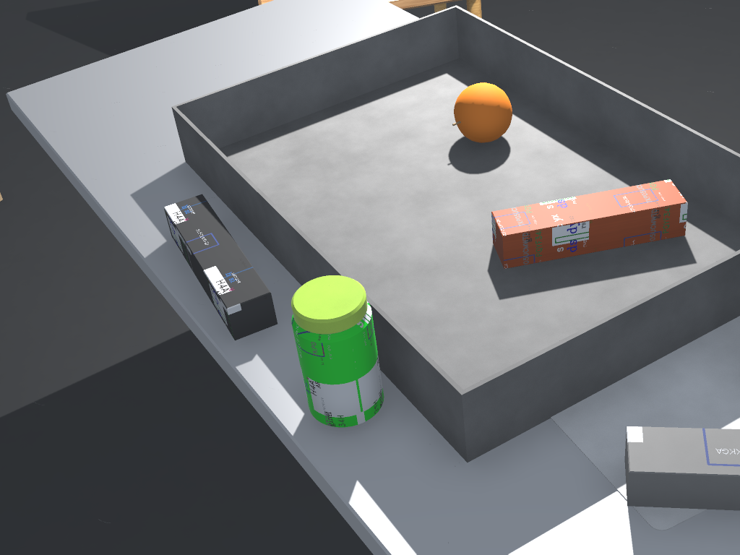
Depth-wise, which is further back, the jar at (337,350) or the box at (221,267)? box
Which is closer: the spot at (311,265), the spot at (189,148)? spot at (311,265)
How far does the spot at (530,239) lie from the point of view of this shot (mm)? 1016
